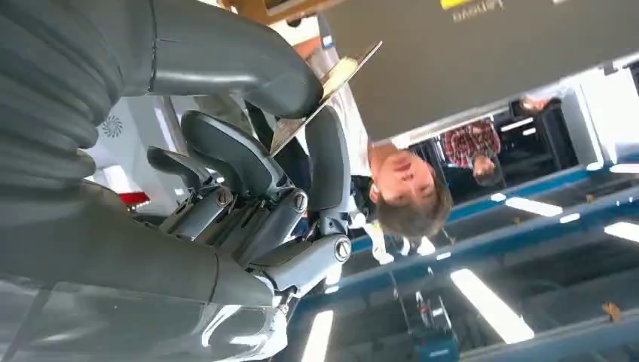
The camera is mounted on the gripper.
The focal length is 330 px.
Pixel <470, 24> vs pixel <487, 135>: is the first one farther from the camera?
No
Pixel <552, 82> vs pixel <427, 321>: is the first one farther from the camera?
No
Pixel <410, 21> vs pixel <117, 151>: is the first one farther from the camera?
No
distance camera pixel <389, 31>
41.4cm from the camera.
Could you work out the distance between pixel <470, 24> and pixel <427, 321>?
214.7cm or so.
